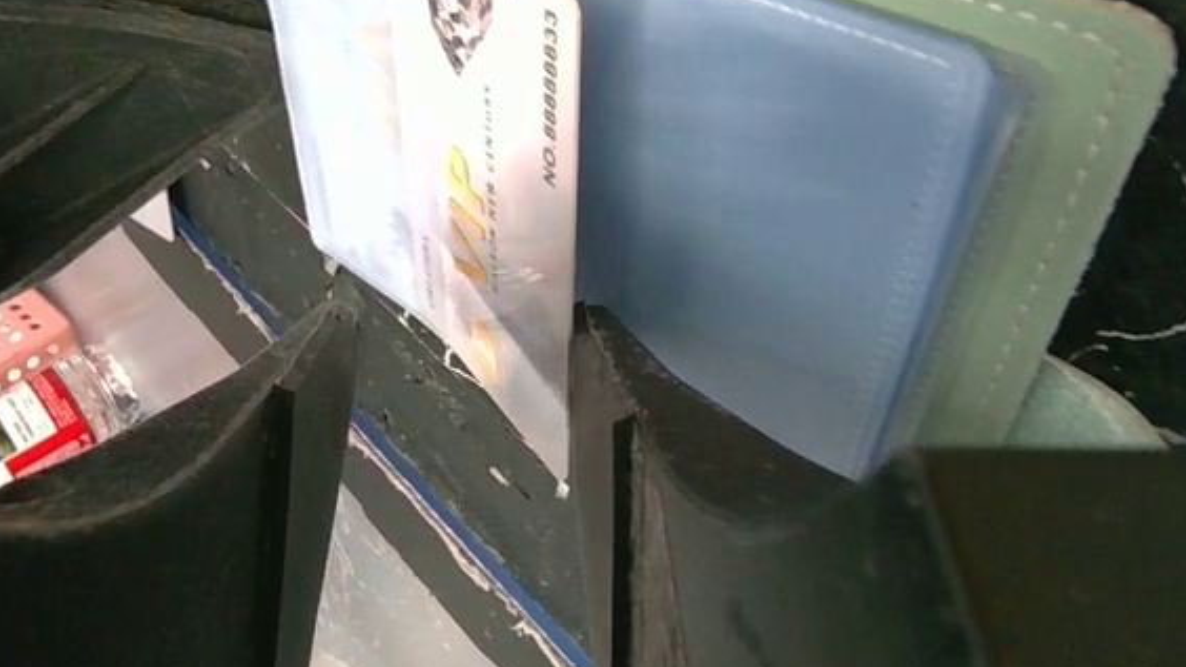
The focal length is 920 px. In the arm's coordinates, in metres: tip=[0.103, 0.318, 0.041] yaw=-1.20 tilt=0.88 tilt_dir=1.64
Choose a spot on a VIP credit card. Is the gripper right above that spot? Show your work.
VIP credit card: at (486, 28)
Where the gripper would land: (507, 293)
Error right in the image ≈ -0.005 m
Error up in the image ≈ 0.047 m
Image right, in the arm's axes = (cos(yaw), sin(yaw)) = (cos(-1.20), sin(-1.20)) = (0.362, -0.932)
Image up, in the arm's axes = (-sin(yaw), cos(yaw)) = (0.932, 0.362)
Move = error right × image right + error up × image up = -0.005 × (0.362, -0.932) + 0.047 × (0.932, 0.362) = (0.042, 0.022) m
Target = tip + move = (0.103, 0.318) + (0.042, 0.022) = (0.145, 0.340) m
Distance to move = √(0.042² + 0.022²) = 0.047 m
Lined up (within 0.02 m)? 0.047 ≥ 0.02, so no
